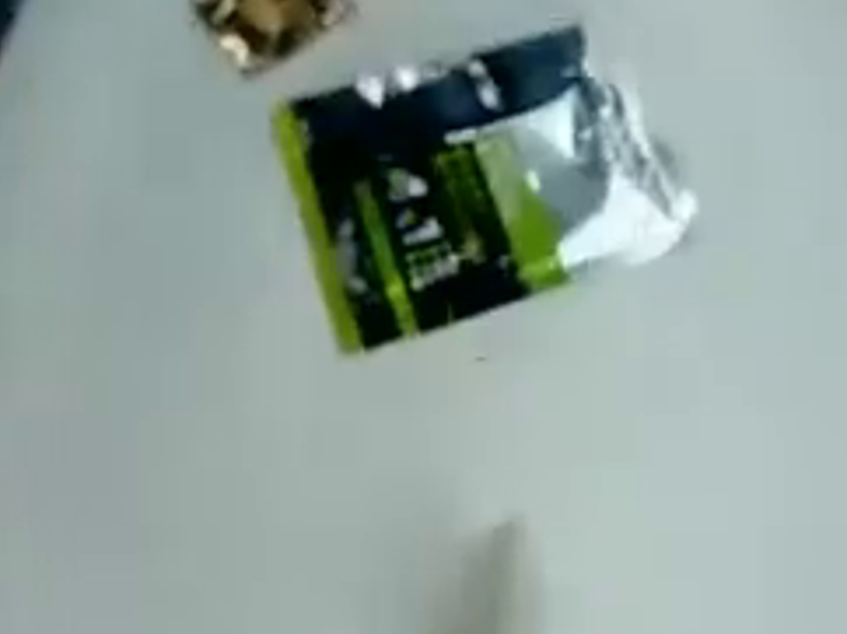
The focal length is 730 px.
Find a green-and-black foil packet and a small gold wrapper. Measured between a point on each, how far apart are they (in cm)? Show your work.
Green-and-black foil packet: pixel (467, 187), depth ≈ 29.9 cm
Small gold wrapper: pixel (271, 8), depth ≈ 31.1 cm
Offset across the image ≈ 13.3 cm
Depth offset = 31.1 - 29.9 = 1.2 cm
Distance = √(offset across the image² + depth offset²) = √(13.3² + 1.2²) = 13.4 cm
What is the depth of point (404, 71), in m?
0.31
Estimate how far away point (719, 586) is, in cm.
27.4
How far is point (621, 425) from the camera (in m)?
0.28
